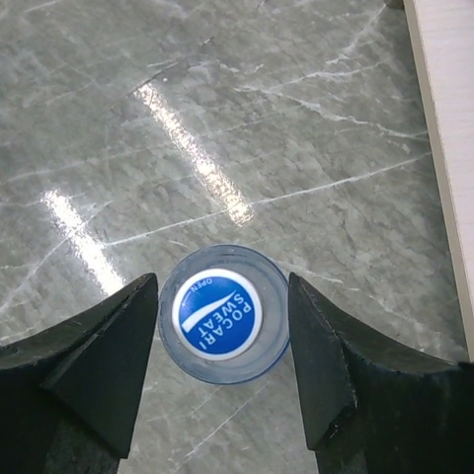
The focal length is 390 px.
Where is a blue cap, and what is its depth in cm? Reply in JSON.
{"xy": [217, 306], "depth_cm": 12.3}
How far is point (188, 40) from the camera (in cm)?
37.3
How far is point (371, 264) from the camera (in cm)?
32.9
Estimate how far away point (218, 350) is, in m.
0.12
